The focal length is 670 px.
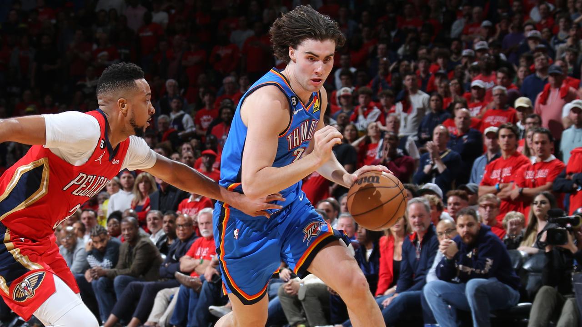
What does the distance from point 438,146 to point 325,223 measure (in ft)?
18.2

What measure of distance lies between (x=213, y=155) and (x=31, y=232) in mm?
6941

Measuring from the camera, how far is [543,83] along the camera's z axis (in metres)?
10.1

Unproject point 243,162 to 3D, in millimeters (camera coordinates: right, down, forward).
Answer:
(-253, -4, 3590)

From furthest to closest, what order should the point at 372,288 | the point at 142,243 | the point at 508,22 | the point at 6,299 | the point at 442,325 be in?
the point at 508,22, the point at 142,243, the point at 372,288, the point at 442,325, the point at 6,299

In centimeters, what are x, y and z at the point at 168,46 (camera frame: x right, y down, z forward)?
(-300, -288, 1645)

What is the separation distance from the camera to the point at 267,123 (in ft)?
11.7

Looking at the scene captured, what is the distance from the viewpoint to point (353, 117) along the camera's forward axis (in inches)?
457

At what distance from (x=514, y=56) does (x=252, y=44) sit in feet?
18.9

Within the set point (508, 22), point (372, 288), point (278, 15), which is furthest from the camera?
point (278, 15)

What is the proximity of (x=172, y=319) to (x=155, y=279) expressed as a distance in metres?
1.04

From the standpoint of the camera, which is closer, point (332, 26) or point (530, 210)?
point (332, 26)

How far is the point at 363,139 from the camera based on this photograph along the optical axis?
10008mm

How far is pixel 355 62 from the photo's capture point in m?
14.0

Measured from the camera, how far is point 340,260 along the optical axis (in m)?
3.70

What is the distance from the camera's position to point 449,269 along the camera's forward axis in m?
6.24

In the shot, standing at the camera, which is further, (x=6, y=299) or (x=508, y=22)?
(x=508, y=22)

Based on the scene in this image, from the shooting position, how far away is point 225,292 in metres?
4.14

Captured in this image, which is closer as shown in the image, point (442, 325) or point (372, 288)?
point (442, 325)

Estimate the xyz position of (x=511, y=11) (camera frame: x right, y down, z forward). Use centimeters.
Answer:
(433, -299, 1315)

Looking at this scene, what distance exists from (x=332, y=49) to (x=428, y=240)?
3.51 m

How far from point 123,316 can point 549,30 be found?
849cm

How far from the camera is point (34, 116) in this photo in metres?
3.53
